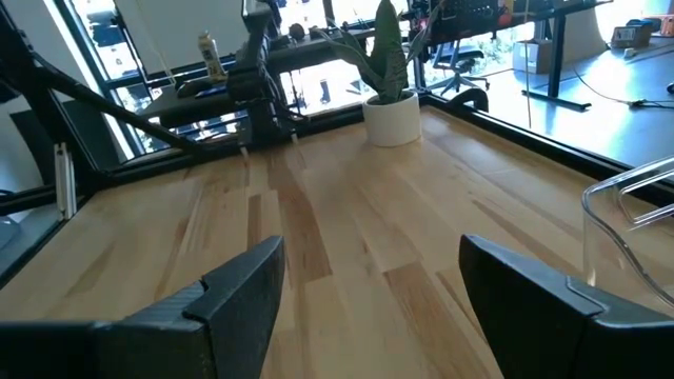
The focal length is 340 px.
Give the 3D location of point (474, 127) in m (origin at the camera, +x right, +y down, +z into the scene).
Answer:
(0.231, -0.110, 0.600)

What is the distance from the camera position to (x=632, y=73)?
10.961 ft

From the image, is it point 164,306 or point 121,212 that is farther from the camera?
point 121,212

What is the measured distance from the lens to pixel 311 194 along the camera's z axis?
499 mm

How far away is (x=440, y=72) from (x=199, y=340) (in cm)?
385.7

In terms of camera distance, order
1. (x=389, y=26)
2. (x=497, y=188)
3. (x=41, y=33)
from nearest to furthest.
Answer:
(x=497, y=188), (x=389, y=26), (x=41, y=33)

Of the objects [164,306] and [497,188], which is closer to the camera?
[164,306]

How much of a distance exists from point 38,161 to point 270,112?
3.199 m

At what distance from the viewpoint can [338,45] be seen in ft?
1.675

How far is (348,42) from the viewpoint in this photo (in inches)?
20.49

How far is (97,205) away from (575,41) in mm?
4756

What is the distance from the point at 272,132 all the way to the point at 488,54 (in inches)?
152.98

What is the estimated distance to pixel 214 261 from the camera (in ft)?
1.297

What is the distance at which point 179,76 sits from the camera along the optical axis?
3.180 m

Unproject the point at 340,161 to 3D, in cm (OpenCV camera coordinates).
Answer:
(-0.3, -4.9, 58.1)

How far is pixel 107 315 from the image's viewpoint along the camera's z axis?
0.347 metres

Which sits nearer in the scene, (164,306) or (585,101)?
(164,306)

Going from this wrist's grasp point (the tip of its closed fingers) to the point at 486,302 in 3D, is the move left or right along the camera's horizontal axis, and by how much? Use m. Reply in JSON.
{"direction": "right", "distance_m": 0.027}

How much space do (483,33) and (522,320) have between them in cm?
278.4

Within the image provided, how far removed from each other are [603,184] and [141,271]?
0.458 m

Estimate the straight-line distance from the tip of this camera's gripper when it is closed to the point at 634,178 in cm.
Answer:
20.1

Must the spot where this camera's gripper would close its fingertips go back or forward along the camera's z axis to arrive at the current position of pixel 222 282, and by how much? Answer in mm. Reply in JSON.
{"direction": "back", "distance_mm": 38}

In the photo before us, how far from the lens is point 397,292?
0.301 m

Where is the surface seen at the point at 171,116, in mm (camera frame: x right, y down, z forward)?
(-512, -222, 1014)

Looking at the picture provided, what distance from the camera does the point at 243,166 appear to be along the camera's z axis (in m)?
0.650

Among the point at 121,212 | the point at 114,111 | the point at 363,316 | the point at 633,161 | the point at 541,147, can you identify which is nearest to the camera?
the point at 363,316

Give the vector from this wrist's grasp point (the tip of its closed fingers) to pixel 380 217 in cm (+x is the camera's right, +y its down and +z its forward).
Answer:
(3.5, 1.3, 30.2)
